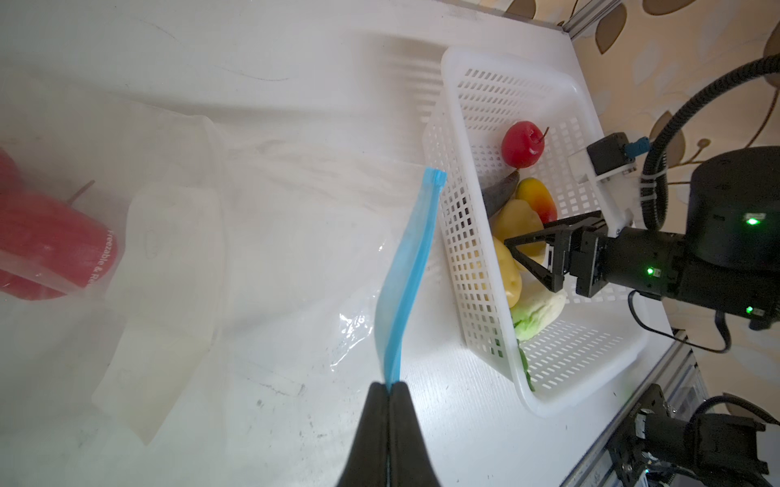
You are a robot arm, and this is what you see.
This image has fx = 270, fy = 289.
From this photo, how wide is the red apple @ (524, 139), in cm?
The red apple @ (524, 139): about 5.8 centimetres.

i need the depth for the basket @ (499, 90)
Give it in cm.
Around 34.5 centimetres.

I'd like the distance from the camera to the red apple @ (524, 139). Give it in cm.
39.0 centimetres or so.

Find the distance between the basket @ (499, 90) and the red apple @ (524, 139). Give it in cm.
Just about 8.2 centimetres.

